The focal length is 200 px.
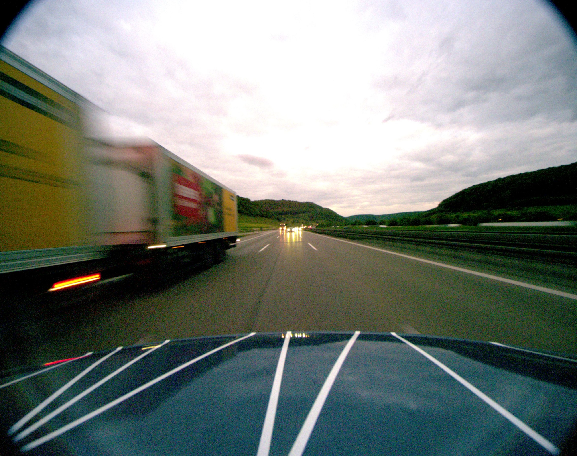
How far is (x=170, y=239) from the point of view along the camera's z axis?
5.43 m

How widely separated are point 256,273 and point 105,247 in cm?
468

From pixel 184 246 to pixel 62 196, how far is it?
338cm

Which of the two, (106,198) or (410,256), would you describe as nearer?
(106,198)

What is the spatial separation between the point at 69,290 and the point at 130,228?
2211mm

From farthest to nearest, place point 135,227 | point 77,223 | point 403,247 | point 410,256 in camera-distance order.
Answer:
point 403,247 → point 410,256 → point 135,227 → point 77,223

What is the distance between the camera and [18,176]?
7.94ft

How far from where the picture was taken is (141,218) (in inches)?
198

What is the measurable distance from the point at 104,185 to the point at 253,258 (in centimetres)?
831

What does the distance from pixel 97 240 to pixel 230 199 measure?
7.91m

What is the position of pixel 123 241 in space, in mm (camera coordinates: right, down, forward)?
(-4130, 266, 5040)

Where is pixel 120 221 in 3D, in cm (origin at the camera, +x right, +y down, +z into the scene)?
(-411, -22, 491)

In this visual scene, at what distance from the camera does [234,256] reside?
12403mm

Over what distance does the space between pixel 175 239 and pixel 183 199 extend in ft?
4.42

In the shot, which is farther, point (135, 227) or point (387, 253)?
point (387, 253)

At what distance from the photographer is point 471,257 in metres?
9.38

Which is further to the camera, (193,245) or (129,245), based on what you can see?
(193,245)

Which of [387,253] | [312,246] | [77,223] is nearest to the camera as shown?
[77,223]

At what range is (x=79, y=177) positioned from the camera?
3123 mm

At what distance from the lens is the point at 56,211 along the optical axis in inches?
110

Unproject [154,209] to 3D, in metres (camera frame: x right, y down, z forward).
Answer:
(-3.32, -0.51, 4.98)

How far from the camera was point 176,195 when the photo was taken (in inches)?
228

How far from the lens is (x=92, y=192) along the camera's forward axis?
3.27 m
